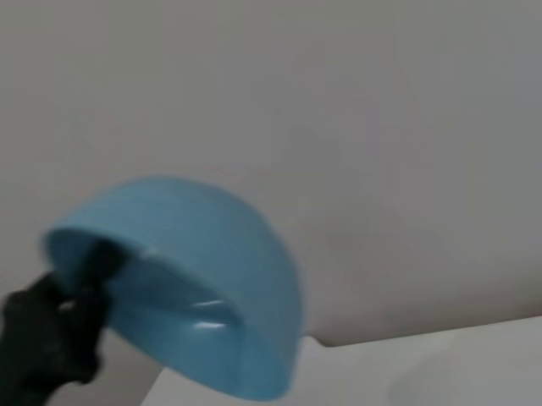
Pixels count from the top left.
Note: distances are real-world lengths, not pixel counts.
line length the point at column 402, row 46 to the point at column 201, row 118: 16.5 centimeters.
lens-to-point at column 307, row 18 distance: 32.7 centimeters.
the point at column 174, row 141 vs the point at column 336, row 111 closest: The point at column 336, row 111.
3D dist the point at column 174, row 141 to the point at column 336, row 111: 14.4 centimeters.
the point at column 201, row 118 depth value: 40.7 centimeters.
measured distance the point at column 506, row 16 to the point at column 307, row 18: 11.6 centimeters.
